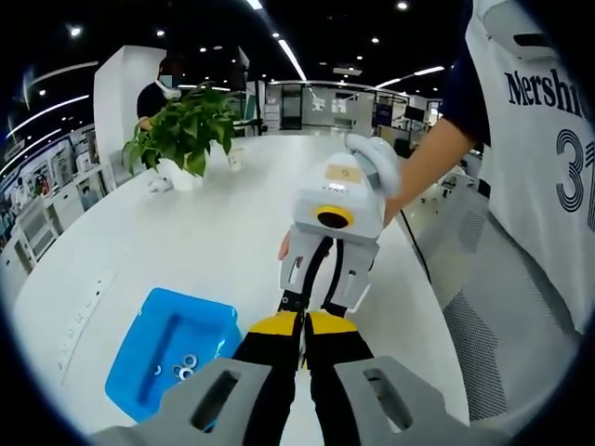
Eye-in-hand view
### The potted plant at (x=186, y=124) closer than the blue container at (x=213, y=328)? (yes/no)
No

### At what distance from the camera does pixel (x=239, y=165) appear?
71.3 centimetres

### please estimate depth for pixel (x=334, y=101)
510.9 centimetres

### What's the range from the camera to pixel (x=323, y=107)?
523.5 centimetres

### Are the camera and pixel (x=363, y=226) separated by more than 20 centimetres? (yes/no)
No

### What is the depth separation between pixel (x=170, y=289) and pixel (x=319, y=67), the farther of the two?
397.7 centimetres

